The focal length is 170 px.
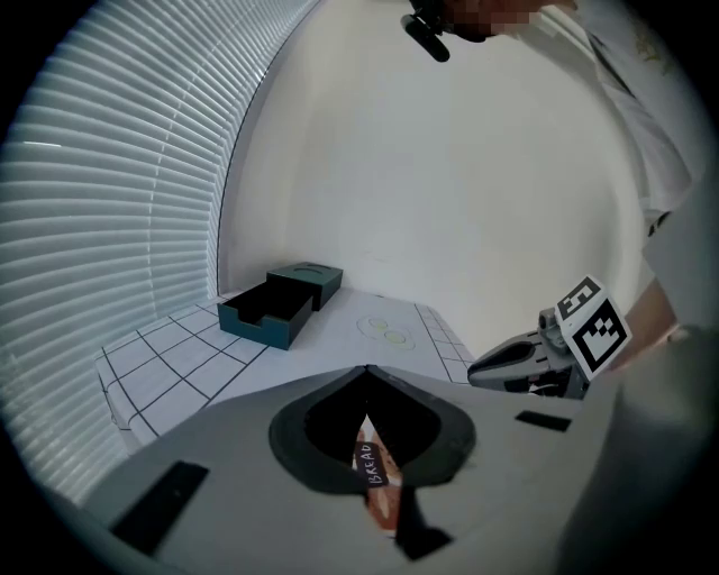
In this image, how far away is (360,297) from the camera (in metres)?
0.552

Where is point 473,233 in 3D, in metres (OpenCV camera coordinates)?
(0.404, -0.192, 0.528)

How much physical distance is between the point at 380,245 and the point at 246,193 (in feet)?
1.408

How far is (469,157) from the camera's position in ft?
1.529

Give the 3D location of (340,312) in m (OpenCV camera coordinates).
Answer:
(-0.048, 0.065, 0.408)

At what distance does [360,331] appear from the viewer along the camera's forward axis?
34.3 cm

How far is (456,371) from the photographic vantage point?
0.866 ft

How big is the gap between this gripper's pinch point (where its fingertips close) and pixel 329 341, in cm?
19.3

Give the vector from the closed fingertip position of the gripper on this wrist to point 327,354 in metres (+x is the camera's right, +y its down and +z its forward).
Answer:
(-0.060, 0.054, 0.145)

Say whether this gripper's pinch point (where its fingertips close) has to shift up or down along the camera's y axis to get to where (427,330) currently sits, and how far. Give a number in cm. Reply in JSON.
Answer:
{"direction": "down", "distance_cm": 5.8}

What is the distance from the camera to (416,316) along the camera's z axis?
485 millimetres

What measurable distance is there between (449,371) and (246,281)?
1.779 feet

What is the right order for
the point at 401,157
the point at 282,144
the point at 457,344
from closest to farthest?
the point at 457,344 → the point at 282,144 → the point at 401,157

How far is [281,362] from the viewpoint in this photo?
21.2 centimetres

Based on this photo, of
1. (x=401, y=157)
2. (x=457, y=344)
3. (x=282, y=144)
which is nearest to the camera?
(x=457, y=344)

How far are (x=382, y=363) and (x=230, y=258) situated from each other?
0.423 m

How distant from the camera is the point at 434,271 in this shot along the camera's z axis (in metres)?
0.571

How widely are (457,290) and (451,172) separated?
0.427 m

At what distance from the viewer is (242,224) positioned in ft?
1.219

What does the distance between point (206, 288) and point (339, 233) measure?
1.419 feet

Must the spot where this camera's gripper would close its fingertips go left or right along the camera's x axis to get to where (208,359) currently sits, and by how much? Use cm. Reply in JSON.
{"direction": "left", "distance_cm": 20.8}

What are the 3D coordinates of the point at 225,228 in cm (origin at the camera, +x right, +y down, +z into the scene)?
(-31.6, -13.6, 32.3)

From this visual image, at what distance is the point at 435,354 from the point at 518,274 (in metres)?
0.574

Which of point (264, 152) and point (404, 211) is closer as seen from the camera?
point (264, 152)

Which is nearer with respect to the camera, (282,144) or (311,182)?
(282,144)

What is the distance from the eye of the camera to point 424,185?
1.672 ft
